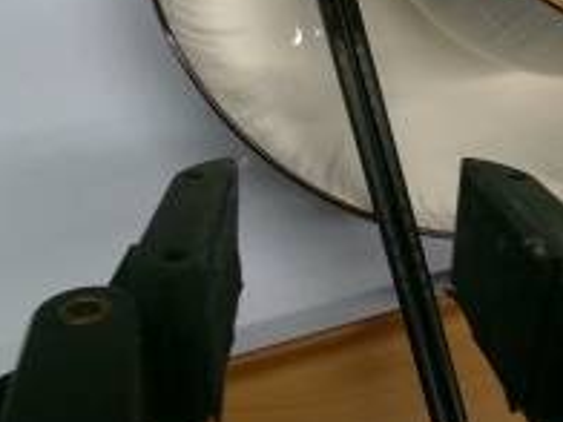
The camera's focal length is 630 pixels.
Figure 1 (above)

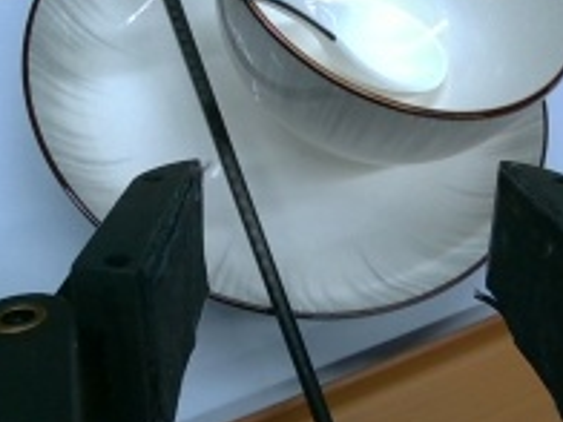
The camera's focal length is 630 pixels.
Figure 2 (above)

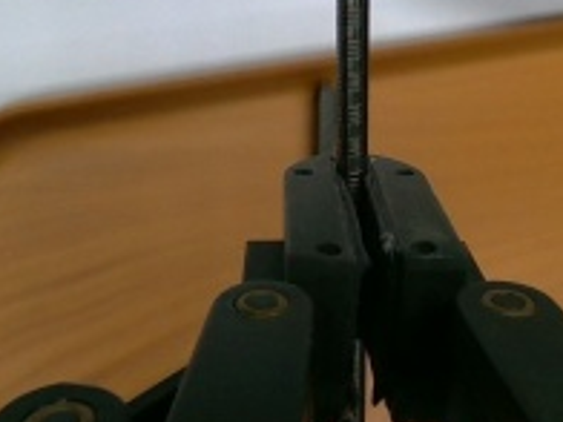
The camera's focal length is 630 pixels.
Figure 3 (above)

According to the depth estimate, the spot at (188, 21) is 7.3 inches from the camera.
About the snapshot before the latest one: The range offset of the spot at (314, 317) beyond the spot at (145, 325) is 3.9 inches.
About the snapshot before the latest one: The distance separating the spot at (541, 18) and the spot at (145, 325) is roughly 6.8 inches.
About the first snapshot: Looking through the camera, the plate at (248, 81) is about 7.2 inches away.
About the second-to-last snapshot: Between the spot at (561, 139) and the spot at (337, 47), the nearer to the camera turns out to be the spot at (337, 47).
